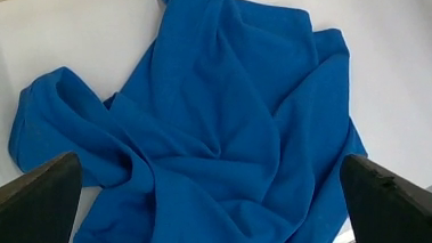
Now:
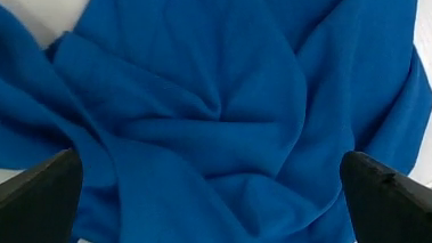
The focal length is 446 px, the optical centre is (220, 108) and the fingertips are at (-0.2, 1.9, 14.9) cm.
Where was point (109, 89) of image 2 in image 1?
[145, 133]
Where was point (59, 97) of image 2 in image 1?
[118, 130]
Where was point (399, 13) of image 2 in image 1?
[338, 94]
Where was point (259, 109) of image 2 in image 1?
[247, 154]
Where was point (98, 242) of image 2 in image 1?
out of view
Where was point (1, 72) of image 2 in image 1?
[77, 112]
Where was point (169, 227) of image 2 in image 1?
[187, 230]
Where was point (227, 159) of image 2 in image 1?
[224, 189]
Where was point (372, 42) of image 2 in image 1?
[321, 112]
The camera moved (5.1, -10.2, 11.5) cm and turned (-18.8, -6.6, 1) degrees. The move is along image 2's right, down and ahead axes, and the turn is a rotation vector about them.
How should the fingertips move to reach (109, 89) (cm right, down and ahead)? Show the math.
Same point in image 1: (145, 133)
Lens distortion: small
Without the rotation = (145, 133) rotated by (18.8, 6.6, -1) degrees = (195, -15)
Disparity in y = -15 - 89 = -104 px
Pixels from centre = -15 - 108 = -123 px
Depth = (focal length × move down - pixels from centre × move ahead) / disparity = (446 × (-10.2) - (-123) × 11.5) / (-104) = (-4549.2 - (-1414.5)) / (-104) = -3134.7 / (-104) = 30.1 cm
Right of the camera = (x - centre x) × depth / focal length = (109 - 220) × 30.1 / 446 = -7.5 cm
Down from the camera = (y - centre y) × depth / focal length = (89 - 108) × 30.1 / 446 = -1.3 cm
From the fingertips = (right, down, depth) - fingertips = (-7.5, -1.3, 30.1) - (-0.2, 1.9, 14.9) = (-7.3, -3.2, 15.2) cm
Would closing now pinch that exact spot? no
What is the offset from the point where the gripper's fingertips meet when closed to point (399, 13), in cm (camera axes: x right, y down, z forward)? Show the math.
Same point in image 1: (338, 94)
Lens distortion: small
Without the rotation = (338, 94) rotated by (18.8, 6.6, -1) degrees = (404, -66)
Disparity in y = -66 - 13 = -79 px
Pixels from centre = -66 - 108 = -174 px
Depth = (focal length × move down - pixels from centre × move ahead) / disparity = (446 × (-10.2) - (-174) × 11.5) / (-79) = (-4549.2 - (-2001)) / (-79) = -2548.2 / (-79) = 32.3 cm
Right of the camera = (x - centre x) × depth / focal length = (399 - 220) × 32.3 / 446 = 13.0 cm
Down from the camera = (y - centre y) × depth / focal length = (13 - 108) × 32.3 / 446 = -6.9 cm
From the fingertips = (right, down, depth) - fingertips = (13.0, -6.9, 32.3) - (-0.2, 1.9, 14.9) = (13.2, -8.8, 17.4) cm
Would closing now pinch that exact spot? no
